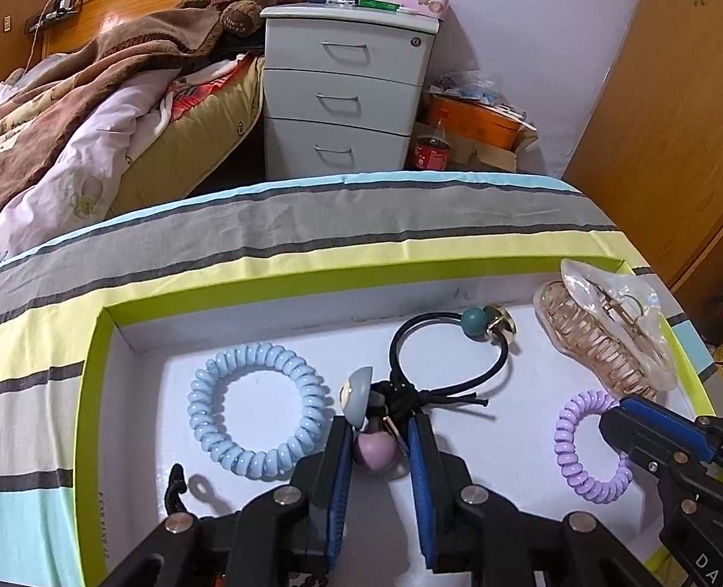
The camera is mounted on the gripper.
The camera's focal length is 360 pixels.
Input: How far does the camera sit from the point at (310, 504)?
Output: The camera is 7.2 centimetres from the point at (310, 504).
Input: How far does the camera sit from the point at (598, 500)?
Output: The camera is 11.0 centimetres from the point at (598, 500).
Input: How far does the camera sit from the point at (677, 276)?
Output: The camera is 52.5 centimetres from the point at (677, 276).
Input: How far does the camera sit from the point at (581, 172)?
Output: The camera is 104.5 centimetres from the point at (581, 172).
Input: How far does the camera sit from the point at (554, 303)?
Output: The camera is 16.2 centimetres from the point at (554, 303).
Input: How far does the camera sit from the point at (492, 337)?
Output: The camera is 16.2 centimetres from the point at (492, 337).
